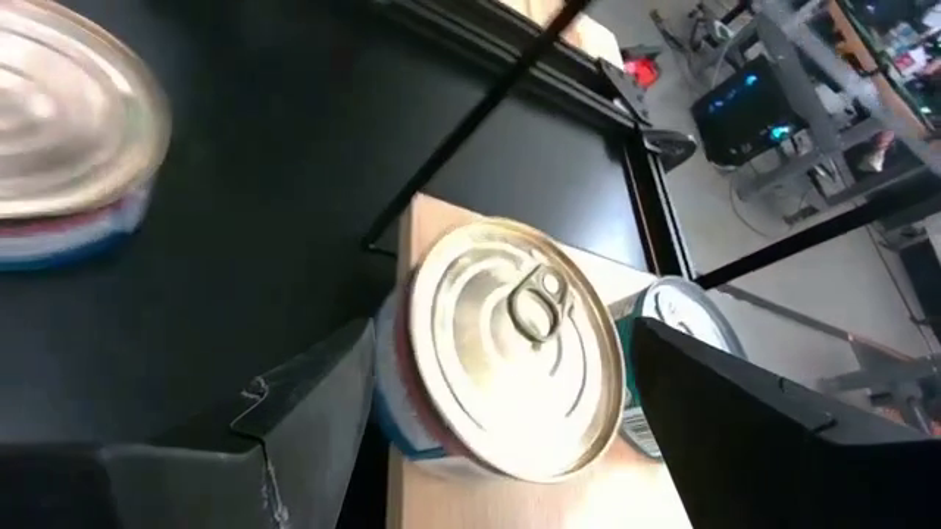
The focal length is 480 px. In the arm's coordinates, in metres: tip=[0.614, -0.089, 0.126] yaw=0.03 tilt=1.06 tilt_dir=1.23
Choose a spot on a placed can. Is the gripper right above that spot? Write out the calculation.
Placed can: pixel (500, 353)
Spot straight below the gripper: (439, 385)
Offset right in the picture ~ 0.021 m
Offset up in the picture ~ 0.013 m
Picture right, in the arm's axes = (cos(yaw), sin(yaw)) = (cos(0.03), sin(0.03)) = (1.000, 0.030)
Picture up, in the arm's axes = (-sin(yaw), cos(yaw)) = (-0.030, 1.000)
Move = offset right * picture right + offset up * picture up = 0.021 * (1.000, 0.030) + 0.013 * (-0.030, 1.000) = (0.021, 0.014) m
Target = tip + move = (0.614, -0.089) + (0.021, 0.014) = (0.635, -0.075) m
Distance to move = sqrt(0.021**2 + 0.014**2) = 0.025 m
Lined up (within 0.02 m)? 0.025 >= 0.02, so no
